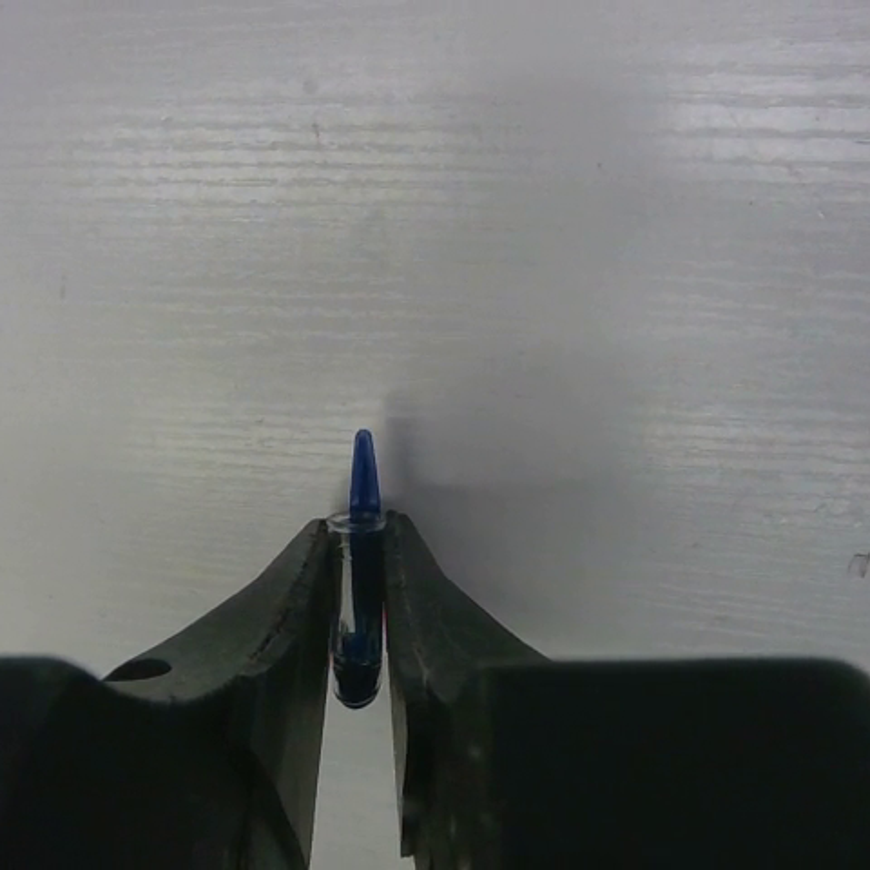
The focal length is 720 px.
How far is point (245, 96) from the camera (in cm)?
12.9
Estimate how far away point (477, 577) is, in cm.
15.0
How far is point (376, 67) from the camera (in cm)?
12.3
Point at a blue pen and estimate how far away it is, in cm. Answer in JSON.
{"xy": [357, 633], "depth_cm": 13.0}
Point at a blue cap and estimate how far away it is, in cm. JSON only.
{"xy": [367, 488], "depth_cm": 13.9}
